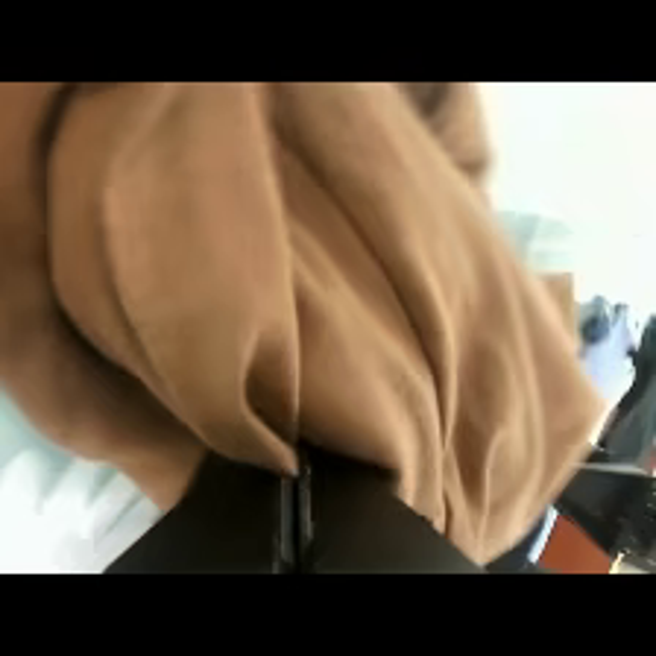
- distance from camera to pixel (531,130)?
- 36.9 centimeters
- Camera distance of pixel (21,522)?
- 18.2 centimeters
- Tell me the distance between the camera and pixel (625,101).
- 49.7 centimeters
- For pixel (598,349) and pixel (522,244), which is farther from the camera?
- Pixel (598,349)
- Find the distance between pixel (590,247) and the camera.
- 57.3 centimeters
